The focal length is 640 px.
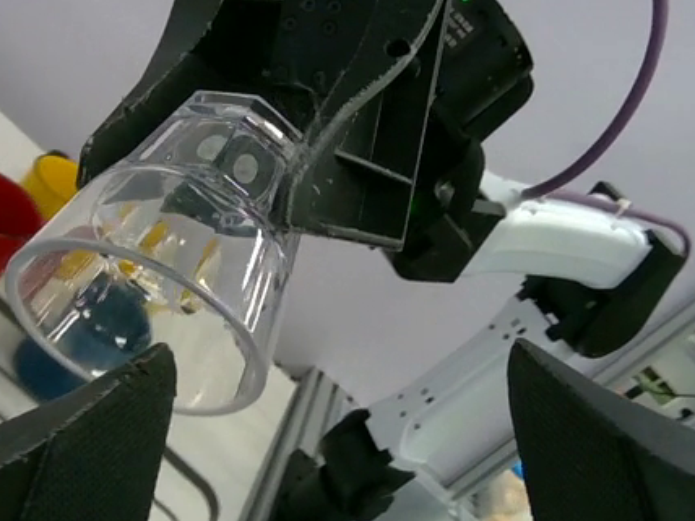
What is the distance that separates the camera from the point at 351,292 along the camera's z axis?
0.909 meters

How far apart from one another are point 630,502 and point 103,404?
3.28 inches

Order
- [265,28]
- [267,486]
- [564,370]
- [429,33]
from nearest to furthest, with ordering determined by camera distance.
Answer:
[564,370] < [429,33] < [265,28] < [267,486]

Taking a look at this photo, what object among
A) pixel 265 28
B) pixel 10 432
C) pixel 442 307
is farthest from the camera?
pixel 442 307

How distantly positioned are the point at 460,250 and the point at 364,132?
0.566ft

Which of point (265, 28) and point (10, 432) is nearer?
point (10, 432)

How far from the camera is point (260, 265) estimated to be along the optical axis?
14.0 cm

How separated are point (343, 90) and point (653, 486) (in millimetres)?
133

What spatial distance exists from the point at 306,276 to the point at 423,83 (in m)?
0.703

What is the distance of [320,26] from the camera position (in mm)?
229

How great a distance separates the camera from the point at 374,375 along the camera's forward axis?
0.949m

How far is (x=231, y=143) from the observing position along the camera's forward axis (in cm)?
14.9

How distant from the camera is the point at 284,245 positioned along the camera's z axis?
15.3 cm

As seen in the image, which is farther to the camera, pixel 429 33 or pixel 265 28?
pixel 265 28

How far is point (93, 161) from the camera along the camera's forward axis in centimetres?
16.3

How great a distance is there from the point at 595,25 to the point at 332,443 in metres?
0.571

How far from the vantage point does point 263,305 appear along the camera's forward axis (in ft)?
0.459

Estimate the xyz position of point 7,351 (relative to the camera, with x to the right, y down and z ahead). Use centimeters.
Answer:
(-29.6, 7.9, 54.5)

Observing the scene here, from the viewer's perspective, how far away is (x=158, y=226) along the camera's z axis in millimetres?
131

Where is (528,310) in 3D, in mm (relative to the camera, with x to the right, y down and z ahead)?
(166, 47, 586)

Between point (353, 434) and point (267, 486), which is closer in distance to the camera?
point (353, 434)

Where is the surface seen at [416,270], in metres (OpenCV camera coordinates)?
(0.039, 0.006, 0.360)

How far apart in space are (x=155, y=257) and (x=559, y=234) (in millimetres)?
362
